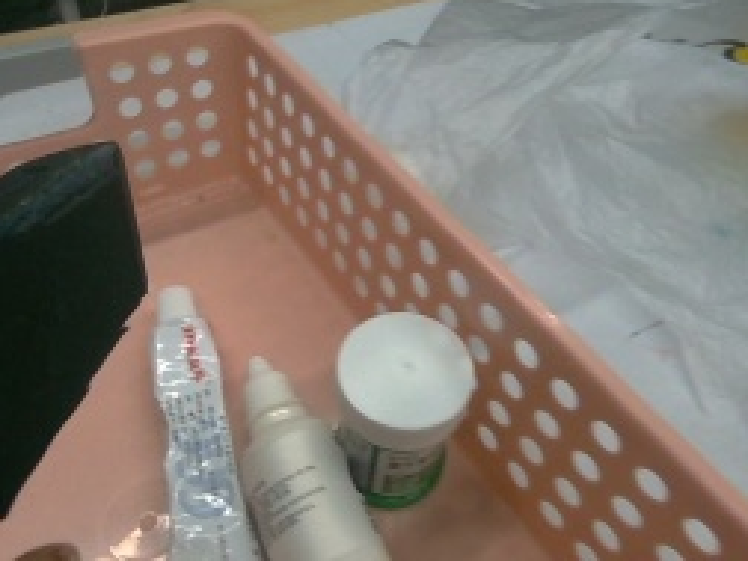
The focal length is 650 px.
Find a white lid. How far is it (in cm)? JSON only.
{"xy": [408, 372], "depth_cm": 18.7}
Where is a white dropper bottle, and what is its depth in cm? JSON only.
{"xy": [310, 517], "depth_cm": 17.6}
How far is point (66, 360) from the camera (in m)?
0.07
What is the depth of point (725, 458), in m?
0.24
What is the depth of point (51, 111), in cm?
26.6
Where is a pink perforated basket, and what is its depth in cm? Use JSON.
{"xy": [307, 241], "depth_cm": 27.6}
